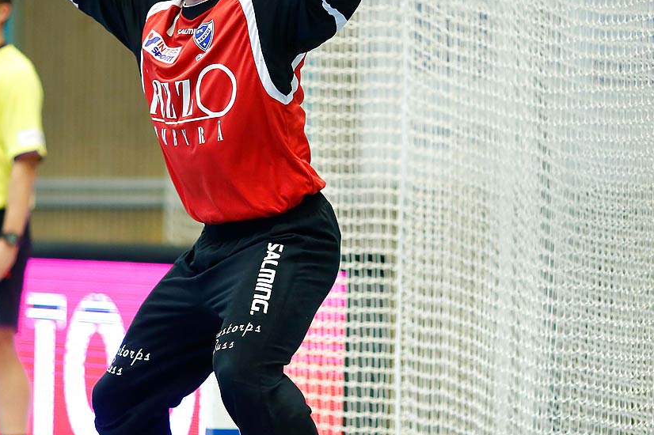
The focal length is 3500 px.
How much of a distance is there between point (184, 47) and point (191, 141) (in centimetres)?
27

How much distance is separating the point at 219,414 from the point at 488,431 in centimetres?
89

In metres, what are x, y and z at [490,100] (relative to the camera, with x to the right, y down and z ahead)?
(0.55, -0.40, 11.88)

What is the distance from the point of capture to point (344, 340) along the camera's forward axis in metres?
12.6

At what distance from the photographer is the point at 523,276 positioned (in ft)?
37.6

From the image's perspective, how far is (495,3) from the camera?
11886mm

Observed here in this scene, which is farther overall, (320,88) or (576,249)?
(320,88)

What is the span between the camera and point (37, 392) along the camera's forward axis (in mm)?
17391

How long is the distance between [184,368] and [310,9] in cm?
118

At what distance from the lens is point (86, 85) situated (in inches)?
994

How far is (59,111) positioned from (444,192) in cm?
1376

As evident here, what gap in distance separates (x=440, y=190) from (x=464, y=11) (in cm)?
62

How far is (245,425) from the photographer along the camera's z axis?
8687 millimetres

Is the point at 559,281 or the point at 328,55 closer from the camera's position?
the point at 559,281

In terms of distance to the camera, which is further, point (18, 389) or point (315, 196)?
point (18, 389)

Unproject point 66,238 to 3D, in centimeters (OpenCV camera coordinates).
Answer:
(-193, 16, 2586)

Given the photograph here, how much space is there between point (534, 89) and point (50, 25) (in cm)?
1448

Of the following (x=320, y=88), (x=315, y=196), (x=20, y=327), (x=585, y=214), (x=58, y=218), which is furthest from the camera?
(x=58, y=218)

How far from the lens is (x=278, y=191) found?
9000 millimetres

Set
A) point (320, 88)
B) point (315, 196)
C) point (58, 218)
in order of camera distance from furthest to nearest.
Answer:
point (58, 218) → point (320, 88) → point (315, 196)

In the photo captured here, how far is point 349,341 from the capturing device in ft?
41.0

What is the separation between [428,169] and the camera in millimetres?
12202

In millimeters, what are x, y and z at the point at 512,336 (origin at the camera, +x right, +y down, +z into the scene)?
(610, 392, 11539)
